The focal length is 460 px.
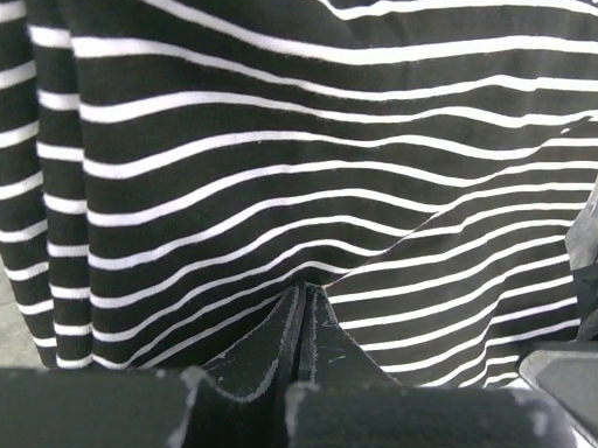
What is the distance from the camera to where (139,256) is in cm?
11.3

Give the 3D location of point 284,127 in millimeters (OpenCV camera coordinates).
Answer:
(-4, -26, 128)

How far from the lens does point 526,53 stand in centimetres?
14.5

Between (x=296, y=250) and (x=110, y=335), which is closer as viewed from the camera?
(x=110, y=335)

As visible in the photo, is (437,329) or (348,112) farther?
(437,329)

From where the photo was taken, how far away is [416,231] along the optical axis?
7.02 inches

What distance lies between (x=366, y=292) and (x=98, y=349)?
0.099m

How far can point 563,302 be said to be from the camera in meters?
0.224

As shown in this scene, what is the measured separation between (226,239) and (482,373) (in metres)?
0.172

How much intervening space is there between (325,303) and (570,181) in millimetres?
148

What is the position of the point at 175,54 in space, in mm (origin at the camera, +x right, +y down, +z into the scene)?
(-27, -37, 102)

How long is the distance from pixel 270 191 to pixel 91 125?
53 millimetres

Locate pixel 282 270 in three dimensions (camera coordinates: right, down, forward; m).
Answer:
(-0.005, 0.015, 0.149)

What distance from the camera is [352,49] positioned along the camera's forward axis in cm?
11.9

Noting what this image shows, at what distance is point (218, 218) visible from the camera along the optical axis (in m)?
0.126

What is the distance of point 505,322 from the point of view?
229mm

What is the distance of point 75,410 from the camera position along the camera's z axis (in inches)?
1.28

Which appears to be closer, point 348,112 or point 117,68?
point 117,68

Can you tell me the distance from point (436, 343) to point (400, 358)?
2.0cm

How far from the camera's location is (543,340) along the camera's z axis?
22.9cm

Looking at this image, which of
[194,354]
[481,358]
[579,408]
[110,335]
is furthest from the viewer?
[481,358]

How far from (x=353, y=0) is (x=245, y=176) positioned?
5.4cm

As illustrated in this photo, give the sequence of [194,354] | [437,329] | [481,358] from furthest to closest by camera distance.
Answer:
[481,358]
[437,329]
[194,354]
